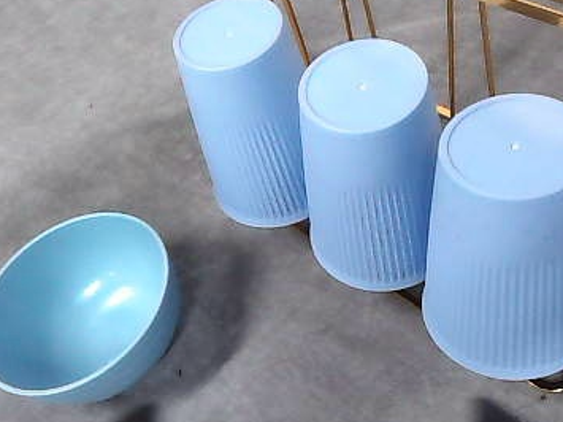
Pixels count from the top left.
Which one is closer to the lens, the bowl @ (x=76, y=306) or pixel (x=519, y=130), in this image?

Pixel (x=519, y=130) is closest.

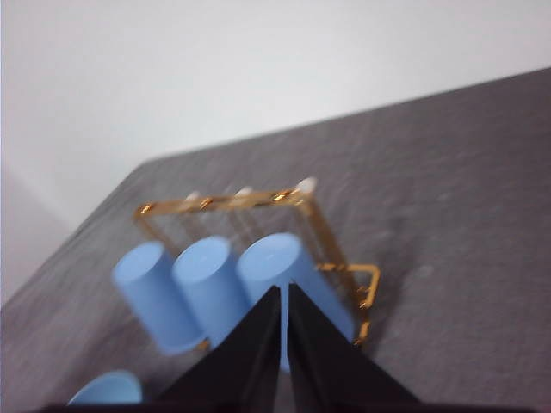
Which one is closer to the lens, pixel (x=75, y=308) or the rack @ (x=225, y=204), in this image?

The rack @ (x=225, y=204) is closest.

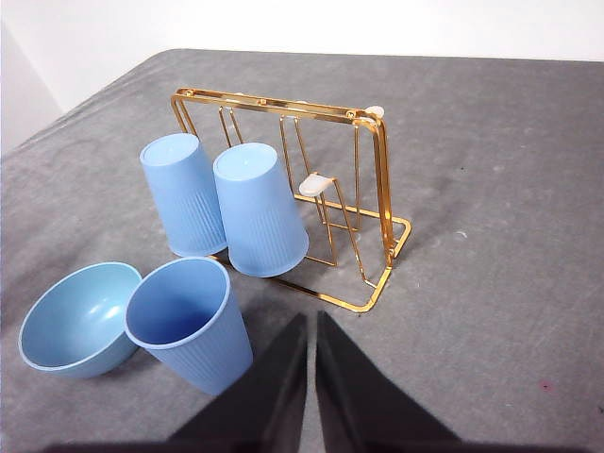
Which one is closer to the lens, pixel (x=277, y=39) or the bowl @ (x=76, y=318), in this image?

The bowl @ (x=76, y=318) is closest.

